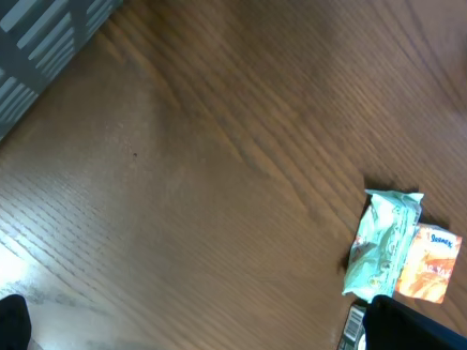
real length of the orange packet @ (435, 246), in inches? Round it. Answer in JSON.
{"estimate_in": 3}

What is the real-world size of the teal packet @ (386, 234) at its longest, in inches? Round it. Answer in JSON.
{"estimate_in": 4}

